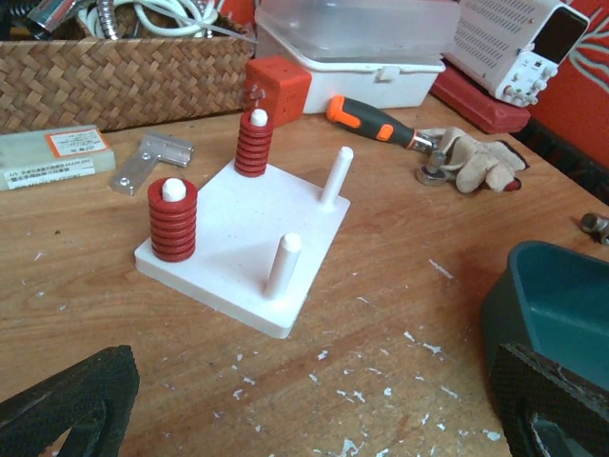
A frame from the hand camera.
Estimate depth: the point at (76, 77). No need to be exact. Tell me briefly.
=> That's 302 mm.
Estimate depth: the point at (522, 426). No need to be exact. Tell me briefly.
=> That's 81 mm.
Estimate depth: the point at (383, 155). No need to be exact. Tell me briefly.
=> That's 469 mm.
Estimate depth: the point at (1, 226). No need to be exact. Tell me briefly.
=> That's 258 mm.
